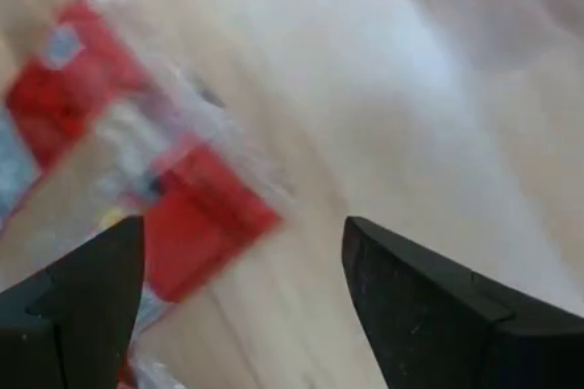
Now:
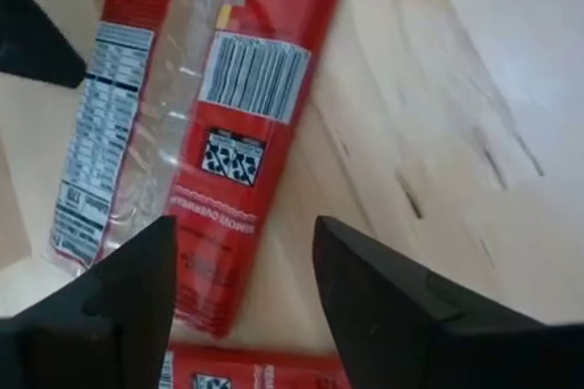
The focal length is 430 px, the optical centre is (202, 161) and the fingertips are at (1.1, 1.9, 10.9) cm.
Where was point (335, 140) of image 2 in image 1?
[238, 334]
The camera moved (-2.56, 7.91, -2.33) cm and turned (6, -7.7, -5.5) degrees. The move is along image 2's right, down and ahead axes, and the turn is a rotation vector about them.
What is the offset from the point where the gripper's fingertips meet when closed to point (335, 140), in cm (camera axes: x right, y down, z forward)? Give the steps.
Match in image 1: (238, 334)
Lens distortion: small
With the camera's turn undone = (238, 334) rotated by (-6, 7.7, 5.5) degrees = (280, 398)
Shift in y = 398 − 140 = 258 px
Pixels from centre = 398 − 161 = 237 px
Depth = (focal length × move down − pixels from centre × move ahead) / shift = (430 × 7.91 − 237 × (-2.33)) / 258 = (3401.3 − (-552.21)) / 258 = 3953.51 / 258 = 15.3 cm
Right of the camera = (x − centre x) × depth / focal length = (335 − 202) × 15.3 / 430 = 4.7 cm
Down from the camera = (y − centre y) × depth / focal length = (140 − 161) × 15.3 / 430 = -0.7 cm
From the fingertips = (right, down, depth) − fingertips = (4.7, -0.7, 15.3) − (1.1, 1.9, 10.9) = (3.6, -2.6, 4.4) cm
Would closing now pinch that exact spot? no
